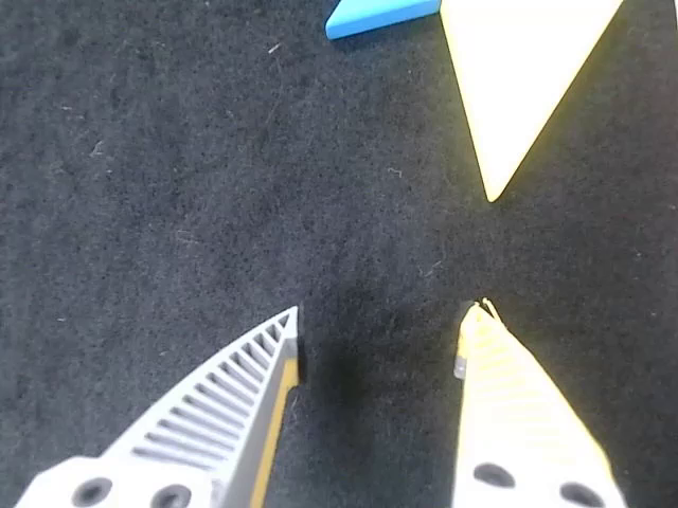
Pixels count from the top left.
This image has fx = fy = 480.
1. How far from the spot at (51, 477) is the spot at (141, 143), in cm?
Approximately 10.3 centimetres.
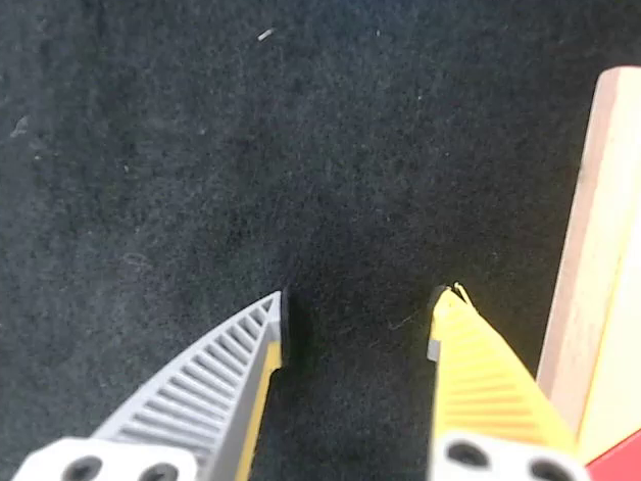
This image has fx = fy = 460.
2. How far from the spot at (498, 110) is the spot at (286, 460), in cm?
Approximately 12.5 centimetres.
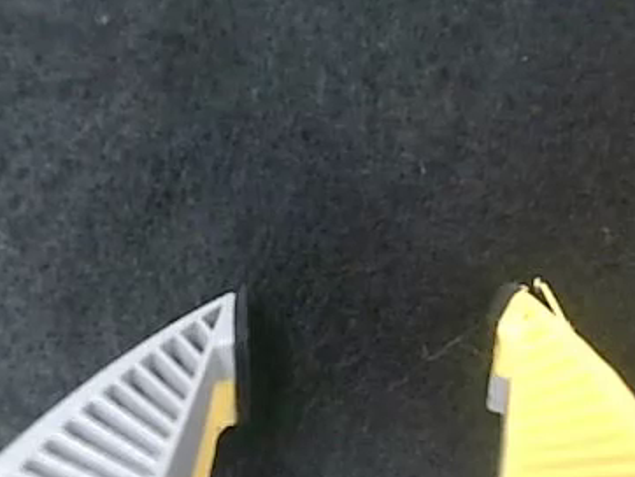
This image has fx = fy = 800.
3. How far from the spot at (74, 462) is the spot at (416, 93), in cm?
Approximately 8.0 centimetres.
